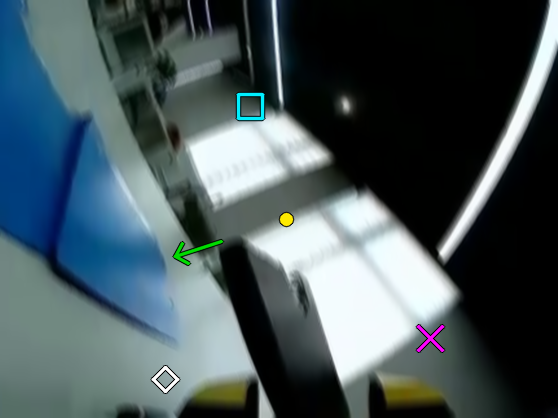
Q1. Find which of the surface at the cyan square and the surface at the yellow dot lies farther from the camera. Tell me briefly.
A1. Farther: the surface at the cyan square

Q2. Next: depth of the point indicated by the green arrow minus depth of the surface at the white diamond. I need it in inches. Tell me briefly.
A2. Something like 18.1 in.

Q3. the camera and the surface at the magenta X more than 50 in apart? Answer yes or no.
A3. yes

